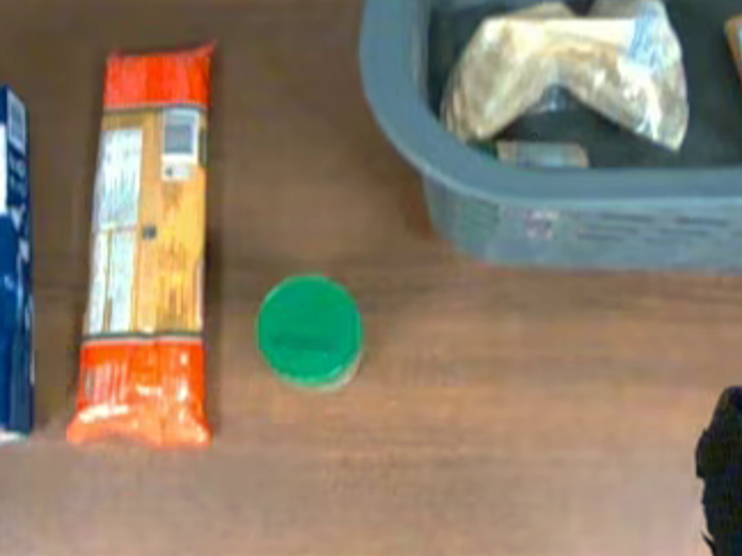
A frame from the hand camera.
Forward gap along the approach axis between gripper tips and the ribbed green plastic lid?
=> 30.4 centimetres
